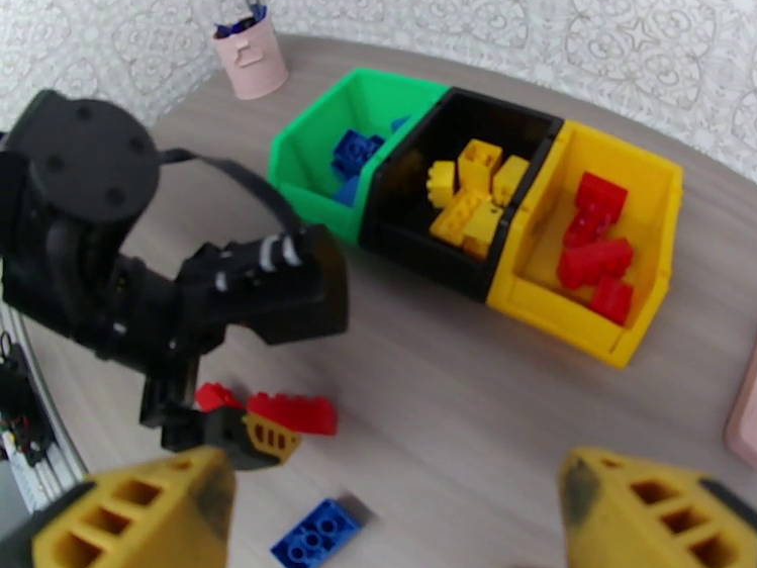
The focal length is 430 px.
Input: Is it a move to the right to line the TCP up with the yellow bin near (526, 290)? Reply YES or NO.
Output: YES
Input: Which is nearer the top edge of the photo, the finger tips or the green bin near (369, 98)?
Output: The green bin near (369, 98) is nearer the top of the photo than the finger tips.
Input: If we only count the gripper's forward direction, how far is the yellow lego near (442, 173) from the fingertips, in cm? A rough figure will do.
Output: The yellow lego near (442, 173) is 33 centimetres ahead.
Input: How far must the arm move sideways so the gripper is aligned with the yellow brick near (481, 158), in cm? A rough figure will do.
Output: Best guess: 7 centimetres right.
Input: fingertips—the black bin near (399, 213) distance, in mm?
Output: approx 312 millimetres
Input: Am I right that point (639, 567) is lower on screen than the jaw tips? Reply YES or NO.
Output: YES.
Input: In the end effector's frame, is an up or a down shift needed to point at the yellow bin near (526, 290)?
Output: It's down in the gripper's frame.
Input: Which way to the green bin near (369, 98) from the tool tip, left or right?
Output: Left.
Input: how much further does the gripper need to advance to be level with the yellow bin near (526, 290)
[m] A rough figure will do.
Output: About 0.20 metres, forward only.
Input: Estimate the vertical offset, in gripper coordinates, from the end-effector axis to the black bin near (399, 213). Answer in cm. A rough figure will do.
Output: Go 5 centimetres down.
